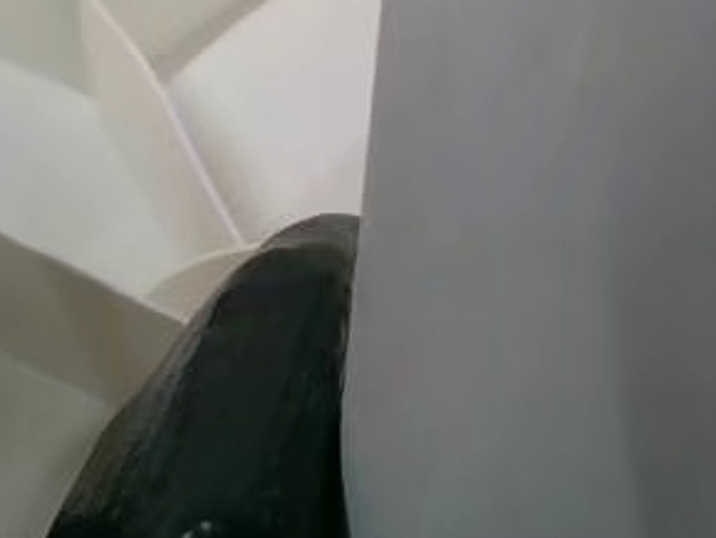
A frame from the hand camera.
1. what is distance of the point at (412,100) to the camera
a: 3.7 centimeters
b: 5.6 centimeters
b: 5.6 centimeters
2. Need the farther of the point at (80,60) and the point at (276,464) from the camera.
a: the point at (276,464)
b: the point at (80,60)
b: the point at (80,60)
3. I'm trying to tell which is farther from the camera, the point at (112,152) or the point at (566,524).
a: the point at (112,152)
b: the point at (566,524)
a: the point at (112,152)
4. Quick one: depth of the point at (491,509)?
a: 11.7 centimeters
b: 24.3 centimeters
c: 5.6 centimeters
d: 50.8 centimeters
c: 5.6 centimeters
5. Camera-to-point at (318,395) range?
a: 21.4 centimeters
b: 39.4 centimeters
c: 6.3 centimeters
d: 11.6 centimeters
c: 6.3 centimeters
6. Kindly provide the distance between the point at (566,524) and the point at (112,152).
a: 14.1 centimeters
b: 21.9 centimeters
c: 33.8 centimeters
b: 21.9 centimeters
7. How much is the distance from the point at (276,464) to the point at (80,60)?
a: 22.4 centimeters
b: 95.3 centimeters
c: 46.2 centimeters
a: 22.4 centimeters
